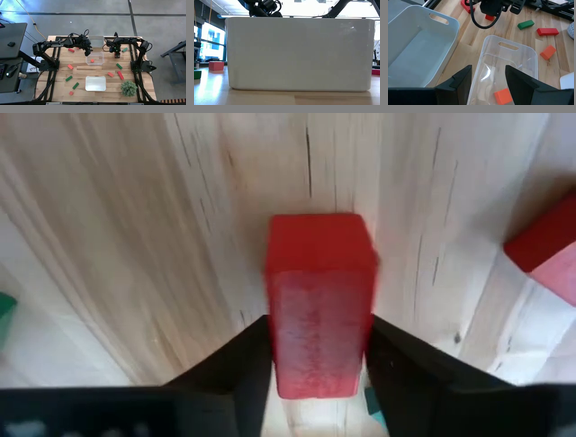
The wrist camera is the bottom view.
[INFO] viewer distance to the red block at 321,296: 3 inches
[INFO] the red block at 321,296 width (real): 1 inch
